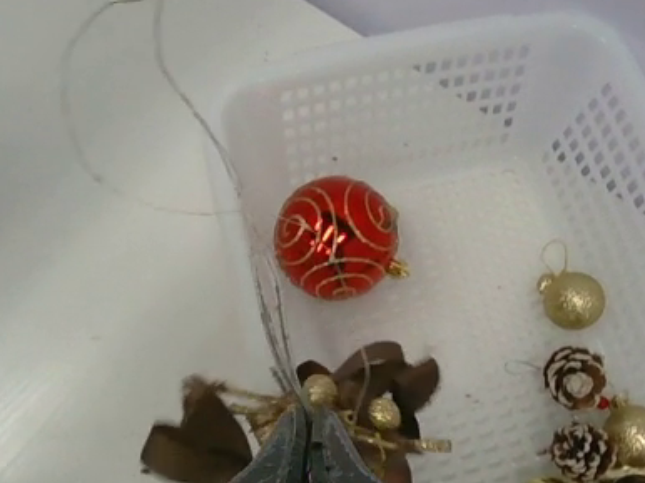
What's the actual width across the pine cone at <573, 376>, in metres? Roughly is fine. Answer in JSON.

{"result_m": 0.04}

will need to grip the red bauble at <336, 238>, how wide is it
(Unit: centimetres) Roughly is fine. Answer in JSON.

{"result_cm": 8}

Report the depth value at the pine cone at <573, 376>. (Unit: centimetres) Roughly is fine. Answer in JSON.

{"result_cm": 39}

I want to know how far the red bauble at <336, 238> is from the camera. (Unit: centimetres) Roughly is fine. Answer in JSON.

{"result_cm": 39}

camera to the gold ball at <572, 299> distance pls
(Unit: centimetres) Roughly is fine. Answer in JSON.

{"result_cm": 42}

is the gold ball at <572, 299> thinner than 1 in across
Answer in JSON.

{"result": false}

